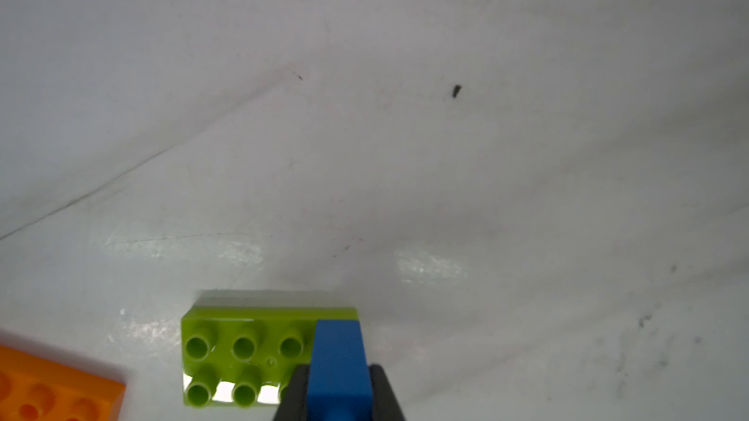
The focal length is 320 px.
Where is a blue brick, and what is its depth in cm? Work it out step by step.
Position in the image: (340, 392)
Edge pixels: (307, 411), (371, 413)
Span in the image = √((371 - 307)² + (413 - 411)²) = 64 px
Actual span ≈ 1.4 cm
Distance = focal length × actual span / span in the image = 320 × 1.4 / 64 = 7.0 cm
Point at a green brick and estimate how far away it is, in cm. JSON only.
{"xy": [245, 347], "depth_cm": 11.0}
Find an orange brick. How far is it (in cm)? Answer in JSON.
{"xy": [21, 404], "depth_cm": 11.1}
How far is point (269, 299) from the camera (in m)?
0.120
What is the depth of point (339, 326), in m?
0.106
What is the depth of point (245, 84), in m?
0.108
